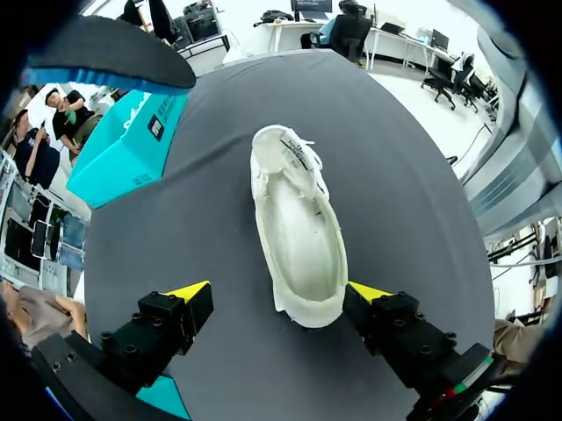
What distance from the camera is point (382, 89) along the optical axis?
0.420 metres

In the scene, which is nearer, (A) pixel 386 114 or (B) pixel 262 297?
(B) pixel 262 297

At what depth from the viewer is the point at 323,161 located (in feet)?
1.033

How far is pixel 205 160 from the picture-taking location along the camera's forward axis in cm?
34.6

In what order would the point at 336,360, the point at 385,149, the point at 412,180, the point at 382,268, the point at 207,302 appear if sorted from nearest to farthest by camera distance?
the point at 207,302 < the point at 336,360 < the point at 382,268 < the point at 412,180 < the point at 385,149

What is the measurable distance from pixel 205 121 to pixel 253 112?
127mm

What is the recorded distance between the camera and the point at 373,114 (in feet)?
1.196

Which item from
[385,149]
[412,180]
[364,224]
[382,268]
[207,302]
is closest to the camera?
[207,302]

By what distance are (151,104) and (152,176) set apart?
180 millimetres

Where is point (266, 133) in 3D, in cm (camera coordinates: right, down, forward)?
(-1.1, -6.5, 13.8)

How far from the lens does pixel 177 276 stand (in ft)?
0.839

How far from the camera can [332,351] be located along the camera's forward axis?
0.634 feet

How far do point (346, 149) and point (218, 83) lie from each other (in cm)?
51.8

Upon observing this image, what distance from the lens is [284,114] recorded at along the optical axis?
0.383m

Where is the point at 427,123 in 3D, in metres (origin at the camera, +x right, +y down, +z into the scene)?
(1.658, -1.033, 1.394)

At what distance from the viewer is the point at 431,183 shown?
275mm

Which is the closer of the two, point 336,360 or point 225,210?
point 336,360

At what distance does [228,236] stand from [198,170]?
0.160 metres

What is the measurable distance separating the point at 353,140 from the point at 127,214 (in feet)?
1.694

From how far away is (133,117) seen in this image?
245 mm

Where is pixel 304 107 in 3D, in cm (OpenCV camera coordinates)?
(5.9, -25.8, 38.9)

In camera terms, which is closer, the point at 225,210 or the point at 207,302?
the point at 207,302

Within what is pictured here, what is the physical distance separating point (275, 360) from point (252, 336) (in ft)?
0.159
